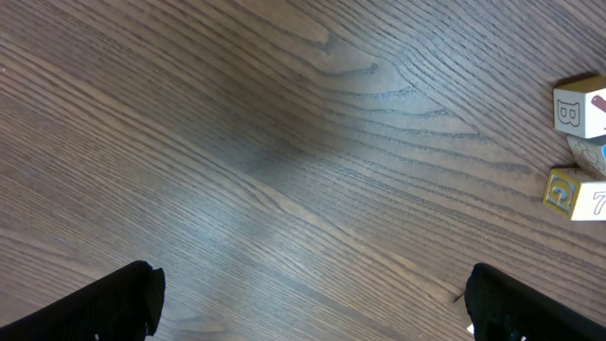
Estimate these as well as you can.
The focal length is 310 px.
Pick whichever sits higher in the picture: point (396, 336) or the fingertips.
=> the fingertips
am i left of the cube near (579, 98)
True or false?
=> true
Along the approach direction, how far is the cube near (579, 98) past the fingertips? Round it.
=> 12 cm
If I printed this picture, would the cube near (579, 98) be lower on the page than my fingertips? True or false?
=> false
